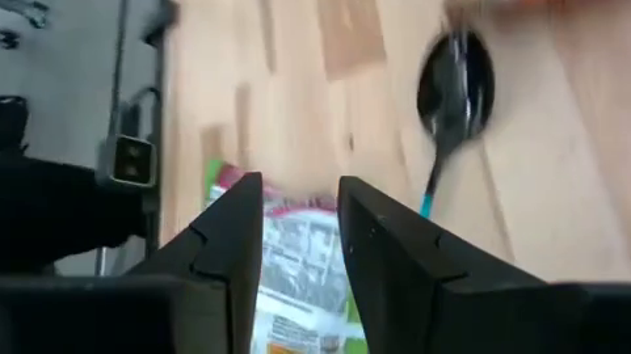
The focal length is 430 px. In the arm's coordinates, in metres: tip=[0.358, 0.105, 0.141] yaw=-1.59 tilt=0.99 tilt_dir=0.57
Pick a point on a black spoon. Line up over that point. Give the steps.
Black spoon: at (457, 91)
Going straight down, the gripper lands at: (475, 246)
Gap right in the image ≈ 0.012 m, after correcting for the viewing angle (in raw pixels, the point is left of the landing spot)
Gap up in the image ≈ 0.076 m
Image right, in the arm's axes = (cos(yaw), sin(yaw)) = (cos(-1.59), sin(-1.59)) = (-0.019, -1.000)
Image up, in the arm's axes = (-sin(yaw), cos(yaw)) = (1.000, -0.019)
Move = gap right × image right + gap up × image up = 0.012 × (-0.019, -1.000) + 0.076 × (1.000, -0.019) = (0.076, -0.013) m
Target = tip + move = (0.358, 0.105) + (0.076, -0.013) = (0.434, 0.092) m
Length of the move = √(0.076² + (-0.013)²) = 0.077 m
Already lined up (within 0.02 m)? 0.077 ≥ 0.02, so no
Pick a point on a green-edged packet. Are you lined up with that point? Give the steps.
Green-edged packet: at (294, 274)
Going straight down, the gripper lands at: (475, 246)
Gap right in the image ≈ -0.088 m
Gap up in the image ≈ -0.012 m
Image right, in the arm's axes = (cos(yaw), sin(yaw)) = (cos(-1.59), sin(-1.59)) = (-0.019, -1.000)
Image up, in the arm's axes = (-sin(yaw), cos(yaw)) = (1.000, -0.019)
Move = gap right × image right + gap up × image up = -0.088 × (-0.019, -1.000) + (-0.012) × (1.000, -0.019) = (-0.010, 0.088) m
Target = tip + move = (0.358, 0.105) + (-0.010, 0.088) = (0.348, 0.193) m
Length of the move = √((-0.010)² + 0.088²) = 0.089 m
Lined up (within 0.02 m)? 0.089 ≥ 0.02, so no
